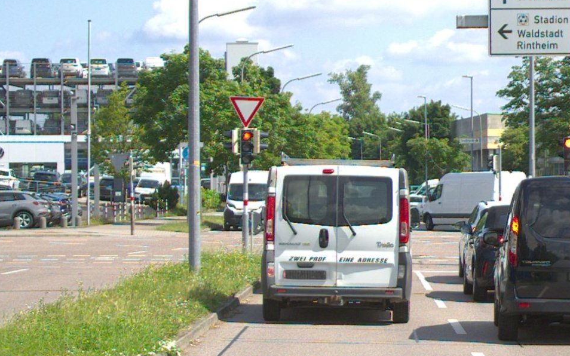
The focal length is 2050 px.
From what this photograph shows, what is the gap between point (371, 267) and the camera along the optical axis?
984 inches

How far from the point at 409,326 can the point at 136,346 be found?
8451 millimetres

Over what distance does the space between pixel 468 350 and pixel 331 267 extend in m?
4.21

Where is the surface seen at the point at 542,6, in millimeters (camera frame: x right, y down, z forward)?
(6106, -4048, 48414)

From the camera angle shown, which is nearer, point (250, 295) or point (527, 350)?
point (527, 350)

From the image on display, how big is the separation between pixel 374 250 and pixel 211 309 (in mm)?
2106

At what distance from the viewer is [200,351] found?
20.0 metres

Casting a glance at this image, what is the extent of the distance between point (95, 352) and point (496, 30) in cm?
3241

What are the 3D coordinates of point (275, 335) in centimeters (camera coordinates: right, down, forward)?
(-11, 179, 2334)

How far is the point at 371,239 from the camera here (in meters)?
25.0

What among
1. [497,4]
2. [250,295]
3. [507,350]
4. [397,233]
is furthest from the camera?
[497,4]

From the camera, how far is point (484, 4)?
48.5 m

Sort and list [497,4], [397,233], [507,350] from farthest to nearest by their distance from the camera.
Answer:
[497,4] → [397,233] → [507,350]

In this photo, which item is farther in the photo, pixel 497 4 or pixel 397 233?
pixel 497 4

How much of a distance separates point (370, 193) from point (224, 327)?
111 inches

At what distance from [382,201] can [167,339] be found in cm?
926

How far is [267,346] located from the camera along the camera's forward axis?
849 inches

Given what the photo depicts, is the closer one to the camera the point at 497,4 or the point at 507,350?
the point at 507,350

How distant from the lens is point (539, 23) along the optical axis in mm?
48441

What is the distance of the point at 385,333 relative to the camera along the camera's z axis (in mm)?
23911

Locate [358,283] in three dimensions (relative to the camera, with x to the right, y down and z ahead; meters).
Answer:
(0.90, 1.28, 25.04)

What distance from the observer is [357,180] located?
25.1 meters

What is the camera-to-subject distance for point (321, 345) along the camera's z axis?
2163cm
